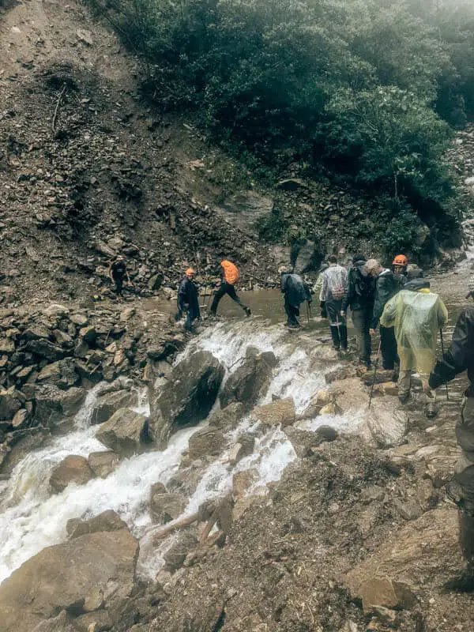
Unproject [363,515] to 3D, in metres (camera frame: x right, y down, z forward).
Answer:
(1.60, 2.53, 4.64)

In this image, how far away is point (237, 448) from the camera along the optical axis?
7.15 meters

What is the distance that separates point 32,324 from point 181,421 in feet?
19.2

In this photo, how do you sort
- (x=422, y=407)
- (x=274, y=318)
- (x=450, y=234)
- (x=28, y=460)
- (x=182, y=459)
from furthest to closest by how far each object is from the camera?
(x=450, y=234), (x=274, y=318), (x=28, y=460), (x=182, y=459), (x=422, y=407)

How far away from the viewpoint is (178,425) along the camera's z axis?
8812mm

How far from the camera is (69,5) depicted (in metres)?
26.0

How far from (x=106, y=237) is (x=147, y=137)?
326 inches

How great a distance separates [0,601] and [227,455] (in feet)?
13.6

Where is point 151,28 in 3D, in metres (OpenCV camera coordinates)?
(-5.66, -18.97, 24.19)

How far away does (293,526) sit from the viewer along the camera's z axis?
485cm

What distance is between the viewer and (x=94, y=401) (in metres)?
10.3

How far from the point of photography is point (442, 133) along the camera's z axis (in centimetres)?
1942

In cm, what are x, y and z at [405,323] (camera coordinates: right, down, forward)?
(281, 13, 610)

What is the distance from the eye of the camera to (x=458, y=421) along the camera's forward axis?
3793 millimetres

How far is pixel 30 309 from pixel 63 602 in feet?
29.8

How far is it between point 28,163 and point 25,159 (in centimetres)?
37

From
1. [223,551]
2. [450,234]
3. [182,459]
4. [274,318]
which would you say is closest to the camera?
[223,551]

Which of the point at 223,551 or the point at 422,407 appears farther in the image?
the point at 422,407

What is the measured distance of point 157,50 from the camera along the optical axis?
24.0 metres

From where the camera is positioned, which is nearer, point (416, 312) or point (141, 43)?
point (416, 312)

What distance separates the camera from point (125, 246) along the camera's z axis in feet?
54.1

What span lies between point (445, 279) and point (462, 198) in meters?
7.17

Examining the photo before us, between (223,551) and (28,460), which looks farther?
(28,460)
